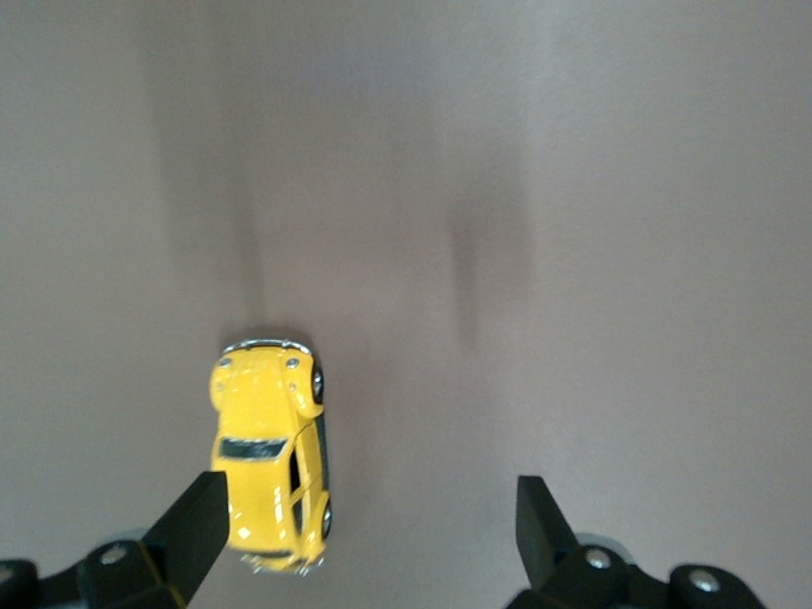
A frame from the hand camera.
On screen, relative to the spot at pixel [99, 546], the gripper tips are higher.
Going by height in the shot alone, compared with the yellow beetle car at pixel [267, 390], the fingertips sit lower.
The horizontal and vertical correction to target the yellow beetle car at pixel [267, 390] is 0.048 metres left and 0.020 metres up.
